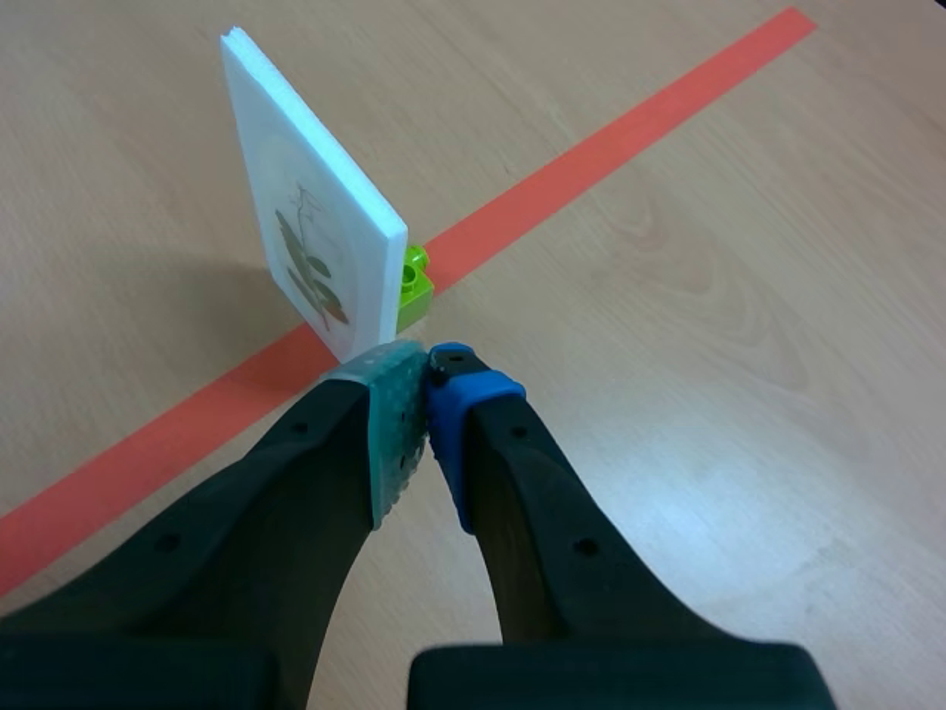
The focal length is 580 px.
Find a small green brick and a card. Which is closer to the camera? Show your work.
Small green brick: pixel (417, 283), depth ≈ 19.4 cm
Card: pixel (309, 222), depth ≈ 14.2 cm
Compare the depths: 14.2 < 19.4
Answer: card
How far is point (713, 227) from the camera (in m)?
0.251
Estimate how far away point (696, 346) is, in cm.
22.6
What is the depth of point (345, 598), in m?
0.173
